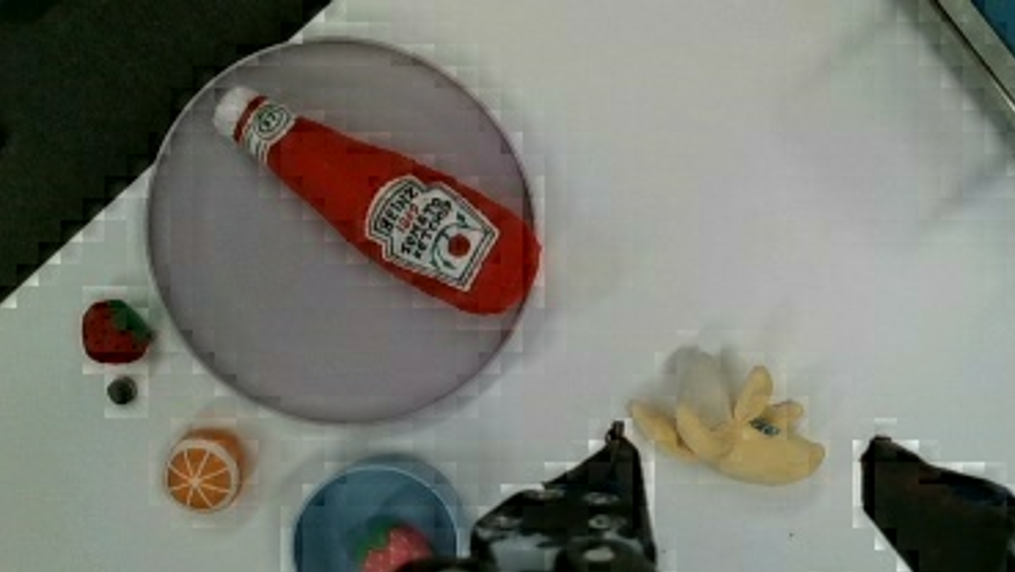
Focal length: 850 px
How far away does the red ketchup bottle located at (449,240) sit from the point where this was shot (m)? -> I'd estimate 0.517 meters.
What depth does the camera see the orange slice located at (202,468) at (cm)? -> Close to 55.6 centimeters.
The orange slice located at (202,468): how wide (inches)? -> About 1.9 inches.
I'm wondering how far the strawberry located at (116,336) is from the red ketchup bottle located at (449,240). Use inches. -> I get 9.0 inches.
